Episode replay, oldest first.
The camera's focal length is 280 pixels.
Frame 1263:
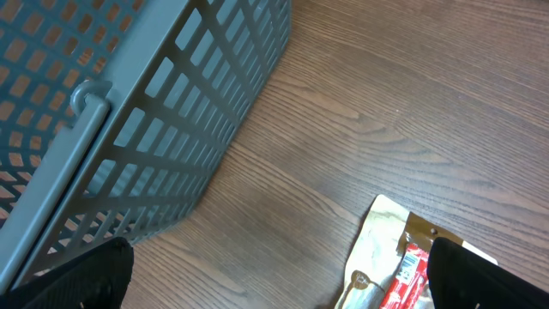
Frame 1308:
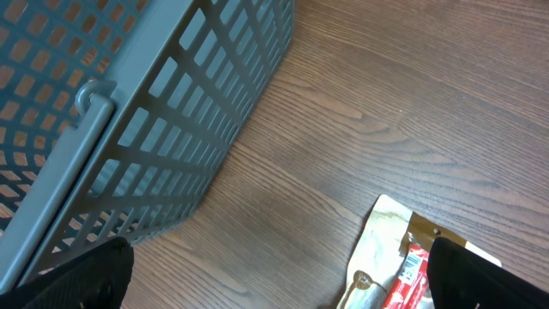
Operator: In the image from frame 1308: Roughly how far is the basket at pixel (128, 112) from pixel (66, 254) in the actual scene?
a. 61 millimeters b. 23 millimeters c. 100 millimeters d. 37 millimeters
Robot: c
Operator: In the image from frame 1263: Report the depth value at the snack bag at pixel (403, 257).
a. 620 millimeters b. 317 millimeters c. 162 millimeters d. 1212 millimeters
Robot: b
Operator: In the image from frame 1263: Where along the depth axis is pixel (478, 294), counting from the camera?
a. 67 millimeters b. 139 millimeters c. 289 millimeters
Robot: a
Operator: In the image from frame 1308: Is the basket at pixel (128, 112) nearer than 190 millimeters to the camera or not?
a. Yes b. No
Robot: a
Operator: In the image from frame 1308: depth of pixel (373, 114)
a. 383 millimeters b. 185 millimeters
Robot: a
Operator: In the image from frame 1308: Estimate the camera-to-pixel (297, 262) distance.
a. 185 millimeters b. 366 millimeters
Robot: b
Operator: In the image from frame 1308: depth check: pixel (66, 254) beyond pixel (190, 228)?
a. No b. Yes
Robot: a
